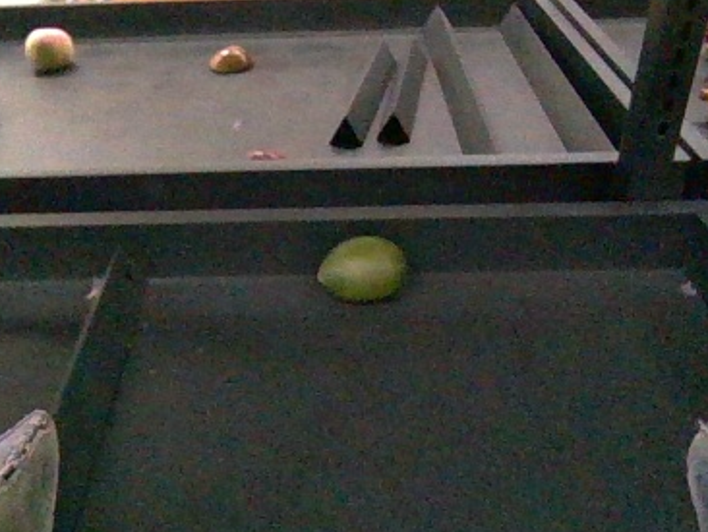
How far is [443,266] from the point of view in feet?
2.761

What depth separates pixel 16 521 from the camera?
8.3 cm

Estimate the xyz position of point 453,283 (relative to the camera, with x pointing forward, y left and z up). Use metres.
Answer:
(0.829, -0.105, -0.019)

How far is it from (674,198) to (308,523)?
1.827 feet

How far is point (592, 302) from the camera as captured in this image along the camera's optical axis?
2.648 feet

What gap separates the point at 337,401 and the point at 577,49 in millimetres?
718

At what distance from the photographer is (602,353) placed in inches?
29.17

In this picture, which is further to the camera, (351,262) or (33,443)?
(351,262)

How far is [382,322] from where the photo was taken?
0.773 metres

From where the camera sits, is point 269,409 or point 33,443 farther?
point 269,409

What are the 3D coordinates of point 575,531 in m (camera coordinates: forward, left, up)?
(0.565, -0.160, -0.192)

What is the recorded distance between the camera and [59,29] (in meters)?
1.306

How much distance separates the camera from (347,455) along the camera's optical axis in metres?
0.628

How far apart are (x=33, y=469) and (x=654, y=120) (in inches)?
33.14

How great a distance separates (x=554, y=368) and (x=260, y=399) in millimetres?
272

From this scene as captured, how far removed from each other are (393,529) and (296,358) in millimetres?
210

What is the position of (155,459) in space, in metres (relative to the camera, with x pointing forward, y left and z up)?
(0.620, 0.162, -0.158)

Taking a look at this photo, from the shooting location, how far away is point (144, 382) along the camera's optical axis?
2.291 ft

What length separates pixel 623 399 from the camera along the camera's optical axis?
0.688 metres

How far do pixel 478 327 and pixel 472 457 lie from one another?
0.171 metres

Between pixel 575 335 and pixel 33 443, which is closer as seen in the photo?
pixel 33 443
